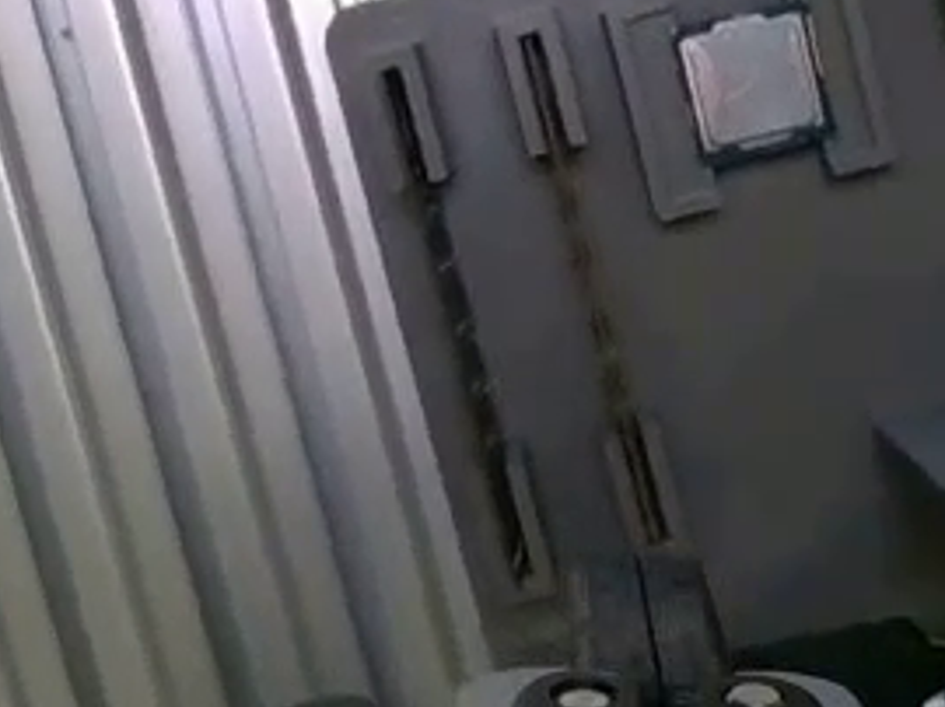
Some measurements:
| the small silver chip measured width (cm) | 3.4 |
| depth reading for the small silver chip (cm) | 35.6 |
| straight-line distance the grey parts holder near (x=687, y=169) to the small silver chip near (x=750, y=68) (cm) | 3.1 |
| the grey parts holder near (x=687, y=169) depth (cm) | 36.1 |
